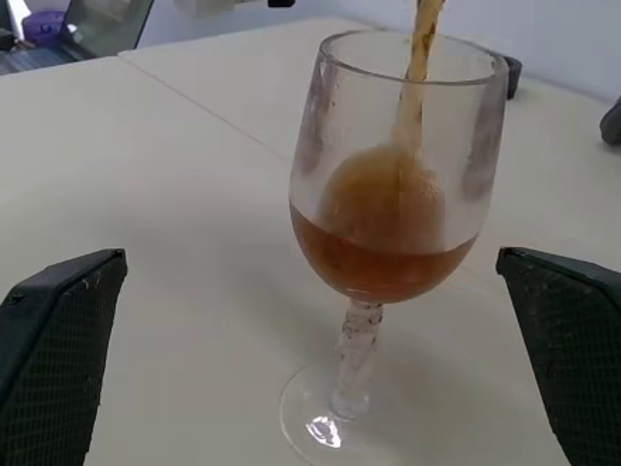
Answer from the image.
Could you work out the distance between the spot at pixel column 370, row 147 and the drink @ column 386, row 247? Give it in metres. 0.033 metres.
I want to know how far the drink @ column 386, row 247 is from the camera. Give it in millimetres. 182 millimetres.
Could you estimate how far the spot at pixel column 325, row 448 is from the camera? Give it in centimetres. 26.2 centimetres.
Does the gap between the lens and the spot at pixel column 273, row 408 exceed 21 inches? No.
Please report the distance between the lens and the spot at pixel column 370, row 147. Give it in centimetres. 17.4 centimetres.
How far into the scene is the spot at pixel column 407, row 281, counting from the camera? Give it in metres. 0.190 metres.
